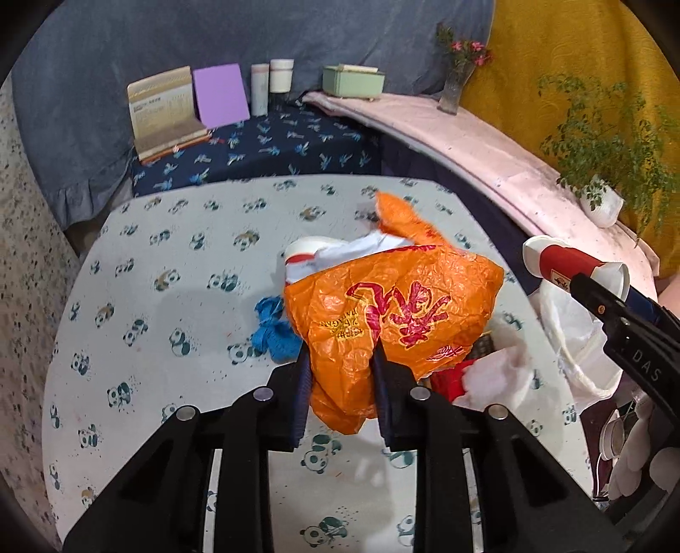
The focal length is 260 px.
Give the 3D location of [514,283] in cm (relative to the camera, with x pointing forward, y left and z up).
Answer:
(33.0, -25.9, -1.0)

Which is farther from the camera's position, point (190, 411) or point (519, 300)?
point (519, 300)

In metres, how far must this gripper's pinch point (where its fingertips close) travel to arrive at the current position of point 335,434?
0.114

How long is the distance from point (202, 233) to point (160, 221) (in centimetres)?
9.7

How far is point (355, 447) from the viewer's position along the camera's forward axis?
18.4cm

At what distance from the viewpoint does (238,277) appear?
0.282m

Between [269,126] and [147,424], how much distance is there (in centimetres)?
77.6

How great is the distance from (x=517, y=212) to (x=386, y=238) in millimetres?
382

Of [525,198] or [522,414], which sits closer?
[522,414]

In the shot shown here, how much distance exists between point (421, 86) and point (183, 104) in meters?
1.034

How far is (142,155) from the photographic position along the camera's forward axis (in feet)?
1.539

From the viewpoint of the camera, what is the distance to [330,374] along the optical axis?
9.7 cm

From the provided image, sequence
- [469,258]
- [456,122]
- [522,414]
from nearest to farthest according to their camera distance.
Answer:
[469,258]
[522,414]
[456,122]

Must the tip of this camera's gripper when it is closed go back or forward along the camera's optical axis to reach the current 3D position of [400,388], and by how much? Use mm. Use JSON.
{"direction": "back", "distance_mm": 51}

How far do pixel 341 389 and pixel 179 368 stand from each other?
193mm

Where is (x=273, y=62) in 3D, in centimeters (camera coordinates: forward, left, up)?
(63.7, 22.8, 71.5)

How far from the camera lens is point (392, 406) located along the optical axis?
72 mm

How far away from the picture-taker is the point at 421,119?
711 millimetres

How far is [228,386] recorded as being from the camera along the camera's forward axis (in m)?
0.203

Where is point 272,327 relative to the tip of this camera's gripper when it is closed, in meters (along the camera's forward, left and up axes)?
(0.096, 0.061, -0.011)

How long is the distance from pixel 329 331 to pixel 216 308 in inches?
7.66

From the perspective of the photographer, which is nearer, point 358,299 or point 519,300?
point 358,299

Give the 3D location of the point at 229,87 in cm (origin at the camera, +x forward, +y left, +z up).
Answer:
(62.2, 35.7, 60.4)

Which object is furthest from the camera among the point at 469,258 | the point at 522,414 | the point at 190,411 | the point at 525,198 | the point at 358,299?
the point at 525,198

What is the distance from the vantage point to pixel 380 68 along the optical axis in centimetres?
82.6

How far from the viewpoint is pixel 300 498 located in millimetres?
150

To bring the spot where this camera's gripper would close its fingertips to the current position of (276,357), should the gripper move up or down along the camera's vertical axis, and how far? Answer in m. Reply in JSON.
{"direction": "down", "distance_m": 0.035}
